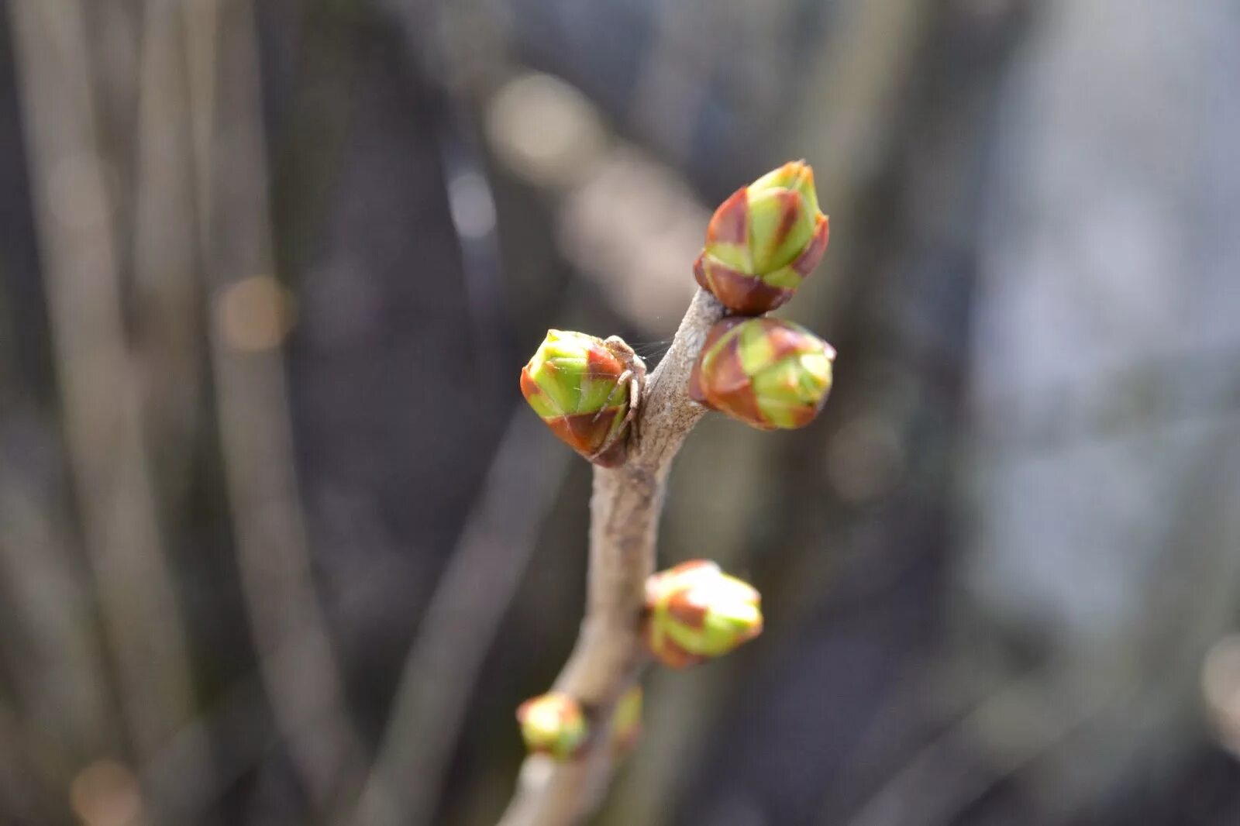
Tell me the distance from the camera to the twig near 617,577. Use cm. Digits only. Answer: 6.1
